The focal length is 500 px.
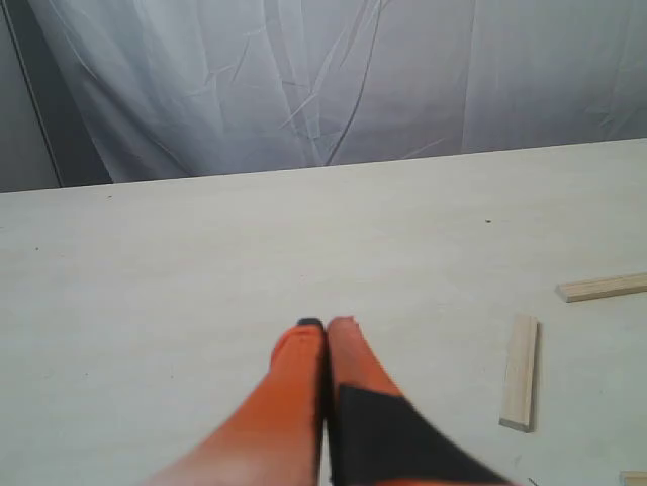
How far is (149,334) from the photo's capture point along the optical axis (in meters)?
0.411

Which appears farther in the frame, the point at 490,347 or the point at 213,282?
the point at 213,282

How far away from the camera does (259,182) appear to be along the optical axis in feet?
2.147

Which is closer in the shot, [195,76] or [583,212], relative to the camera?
[583,212]

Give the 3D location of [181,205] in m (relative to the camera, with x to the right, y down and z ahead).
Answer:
(-0.171, -0.019, 0.607)

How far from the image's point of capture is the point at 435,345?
39.0 centimetres

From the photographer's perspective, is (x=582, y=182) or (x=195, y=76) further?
(x=195, y=76)

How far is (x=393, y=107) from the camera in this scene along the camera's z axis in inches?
31.80

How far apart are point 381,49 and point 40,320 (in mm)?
579

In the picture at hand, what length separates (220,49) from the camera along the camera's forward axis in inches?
29.04

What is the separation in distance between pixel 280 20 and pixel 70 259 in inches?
17.22

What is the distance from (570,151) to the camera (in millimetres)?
724

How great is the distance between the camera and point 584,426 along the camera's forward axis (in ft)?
1.069

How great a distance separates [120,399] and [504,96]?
0.720m

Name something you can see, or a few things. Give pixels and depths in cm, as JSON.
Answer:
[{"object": "plain stick", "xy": [521, 374], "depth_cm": 36.2}]

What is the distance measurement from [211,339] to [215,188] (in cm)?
28.0

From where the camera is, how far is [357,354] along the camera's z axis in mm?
96

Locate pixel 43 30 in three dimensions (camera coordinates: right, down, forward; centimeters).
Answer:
(-40.7, -27.7, 73.6)
